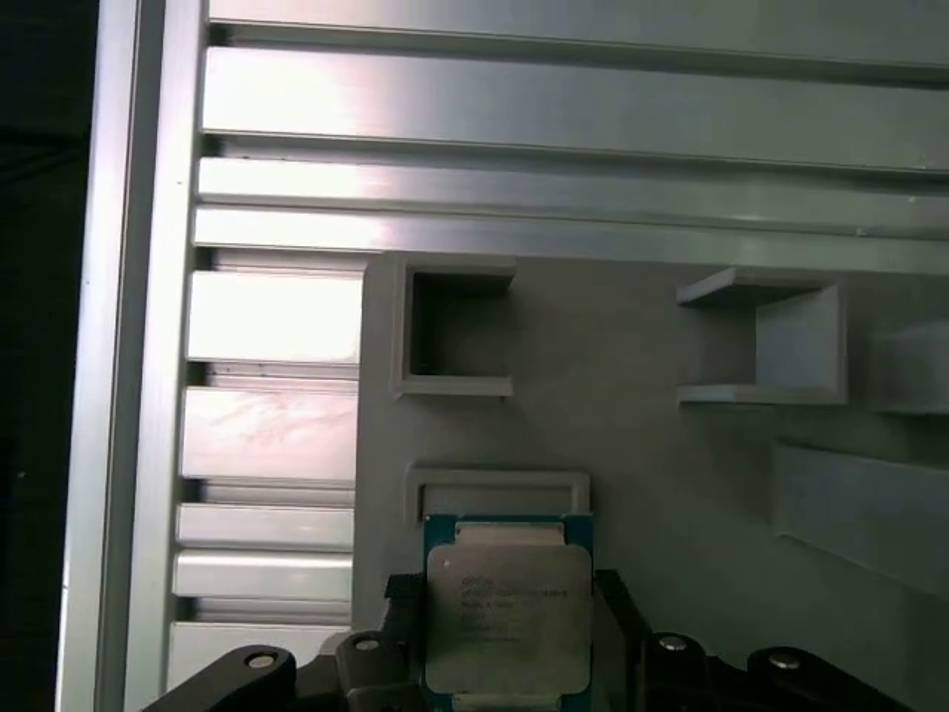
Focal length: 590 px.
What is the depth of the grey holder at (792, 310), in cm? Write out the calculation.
Physical size ≈ 3.7 cm
Edges: (762, 270), (762, 402)
Size in pixels = 402 - 270 = 132 px
Distance from the camera = focal length · physical size / size in pixels = 590 · 3.7 / 132 = 16.5 cm
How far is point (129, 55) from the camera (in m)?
0.203
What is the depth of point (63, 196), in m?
1.019
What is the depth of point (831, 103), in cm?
21.3
